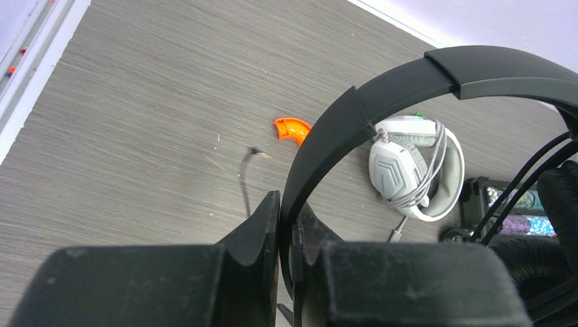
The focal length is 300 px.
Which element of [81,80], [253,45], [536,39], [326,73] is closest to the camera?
[81,80]

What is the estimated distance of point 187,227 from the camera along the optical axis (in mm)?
427

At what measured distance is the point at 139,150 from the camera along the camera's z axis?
425mm

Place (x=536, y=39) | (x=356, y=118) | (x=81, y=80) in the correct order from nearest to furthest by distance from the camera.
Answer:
(x=356, y=118)
(x=81, y=80)
(x=536, y=39)

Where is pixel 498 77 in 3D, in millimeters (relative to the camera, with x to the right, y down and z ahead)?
(58, -24, 81)

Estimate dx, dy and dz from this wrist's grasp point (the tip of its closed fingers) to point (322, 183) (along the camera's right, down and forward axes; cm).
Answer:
(6.1, 1.3, 35.9)

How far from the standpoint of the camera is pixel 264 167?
0.481 m

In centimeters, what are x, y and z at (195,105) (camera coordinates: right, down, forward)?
(-14.6, -9.5, 46.2)

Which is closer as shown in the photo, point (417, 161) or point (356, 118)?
point (356, 118)

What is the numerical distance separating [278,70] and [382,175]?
10.01 inches

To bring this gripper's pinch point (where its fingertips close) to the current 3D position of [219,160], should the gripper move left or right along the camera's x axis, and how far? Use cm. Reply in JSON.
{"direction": "left", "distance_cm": 10.6}

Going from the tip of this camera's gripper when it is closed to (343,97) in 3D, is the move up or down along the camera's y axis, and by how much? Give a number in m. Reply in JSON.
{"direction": "up", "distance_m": 0.042}

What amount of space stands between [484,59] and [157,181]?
423 mm

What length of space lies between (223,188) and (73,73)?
26.7 cm

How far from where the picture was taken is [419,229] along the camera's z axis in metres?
0.555

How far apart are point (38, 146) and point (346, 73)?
0.502m

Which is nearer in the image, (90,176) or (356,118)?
(356,118)

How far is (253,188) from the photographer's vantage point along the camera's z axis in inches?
18.44

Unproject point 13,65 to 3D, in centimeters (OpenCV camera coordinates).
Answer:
(-38.7, -14.1, 41.0)

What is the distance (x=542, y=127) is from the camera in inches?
28.61

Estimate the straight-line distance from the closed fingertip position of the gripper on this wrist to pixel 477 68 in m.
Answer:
0.098

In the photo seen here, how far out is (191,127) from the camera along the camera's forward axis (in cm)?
45.4

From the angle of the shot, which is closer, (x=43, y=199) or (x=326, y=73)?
(x=43, y=199)

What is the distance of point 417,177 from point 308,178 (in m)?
0.404

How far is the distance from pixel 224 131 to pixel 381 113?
1.334 ft

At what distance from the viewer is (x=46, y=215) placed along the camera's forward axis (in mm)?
375

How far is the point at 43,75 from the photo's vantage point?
0.404m
